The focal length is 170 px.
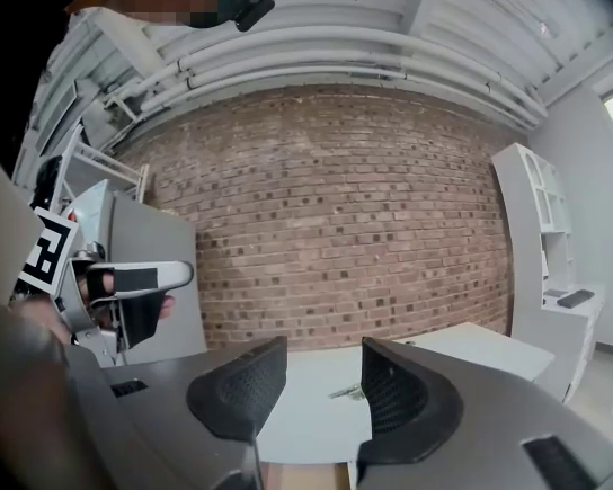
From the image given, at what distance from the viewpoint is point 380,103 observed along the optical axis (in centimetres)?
97.6

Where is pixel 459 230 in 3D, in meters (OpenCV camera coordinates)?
(0.955, -0.109, 0.837)

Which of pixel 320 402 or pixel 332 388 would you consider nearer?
pixel 320 402

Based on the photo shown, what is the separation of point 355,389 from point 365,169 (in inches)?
42.07

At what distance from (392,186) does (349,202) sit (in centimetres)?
28.3

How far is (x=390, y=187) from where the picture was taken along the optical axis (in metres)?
0.893

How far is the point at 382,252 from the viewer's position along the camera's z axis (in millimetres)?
854

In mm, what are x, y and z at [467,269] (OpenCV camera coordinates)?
(1009, 142, 804)

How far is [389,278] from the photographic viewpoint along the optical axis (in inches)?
32.89

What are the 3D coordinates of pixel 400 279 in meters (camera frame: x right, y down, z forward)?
(0.510, 0.187, 0.830)

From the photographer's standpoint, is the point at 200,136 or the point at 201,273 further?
the point at 200,136

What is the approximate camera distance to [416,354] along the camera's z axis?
57 mm

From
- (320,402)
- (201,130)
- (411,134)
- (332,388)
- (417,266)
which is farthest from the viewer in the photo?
(201,130)

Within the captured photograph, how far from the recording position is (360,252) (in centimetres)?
86.1

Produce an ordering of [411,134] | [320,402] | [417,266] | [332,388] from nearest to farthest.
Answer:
1. [320,402]
2. [332,388]
3. [417,266]
4. [411,134]

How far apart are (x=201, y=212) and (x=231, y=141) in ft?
1.641

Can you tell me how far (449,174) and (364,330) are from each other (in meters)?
1.149

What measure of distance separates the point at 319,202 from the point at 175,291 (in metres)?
0.829

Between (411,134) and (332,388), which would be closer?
(332,388)

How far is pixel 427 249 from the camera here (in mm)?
839

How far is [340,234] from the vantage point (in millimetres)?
878

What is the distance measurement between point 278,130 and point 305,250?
78.9 cm

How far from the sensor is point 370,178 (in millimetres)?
906
